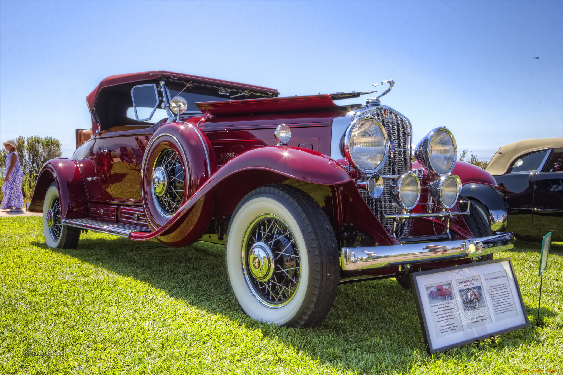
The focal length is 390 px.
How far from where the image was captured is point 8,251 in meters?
4.32

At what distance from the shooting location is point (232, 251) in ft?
8.32

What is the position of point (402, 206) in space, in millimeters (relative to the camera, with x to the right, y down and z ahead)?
(744, 118, 2422)

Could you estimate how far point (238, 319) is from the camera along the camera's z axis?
2309 millimetres

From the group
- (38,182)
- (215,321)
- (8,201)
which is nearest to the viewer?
(215,321)

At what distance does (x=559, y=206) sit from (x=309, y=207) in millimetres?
4404

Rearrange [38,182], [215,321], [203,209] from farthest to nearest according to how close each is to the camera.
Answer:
[38,182] > [203,209] > [215,321]

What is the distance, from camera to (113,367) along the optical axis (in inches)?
69.7

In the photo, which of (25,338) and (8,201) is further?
(8,201)

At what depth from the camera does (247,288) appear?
246cm

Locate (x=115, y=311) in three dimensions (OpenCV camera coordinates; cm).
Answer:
(-103, 77, 244)

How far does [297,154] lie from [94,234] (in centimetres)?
510

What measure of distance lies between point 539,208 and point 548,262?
1.24 m

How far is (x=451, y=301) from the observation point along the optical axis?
204 cm

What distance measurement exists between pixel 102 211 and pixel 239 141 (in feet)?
7.59

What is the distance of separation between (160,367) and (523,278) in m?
3.15

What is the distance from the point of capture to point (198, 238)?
303 cm

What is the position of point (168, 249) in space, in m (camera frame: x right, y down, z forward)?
(-1.41, 0.77, 4.87)

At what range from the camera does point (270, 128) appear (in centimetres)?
296

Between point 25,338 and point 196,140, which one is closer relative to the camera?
point 25,338

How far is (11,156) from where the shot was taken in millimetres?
8289

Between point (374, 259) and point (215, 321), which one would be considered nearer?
point (374, 259)

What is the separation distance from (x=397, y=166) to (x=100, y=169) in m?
3.44
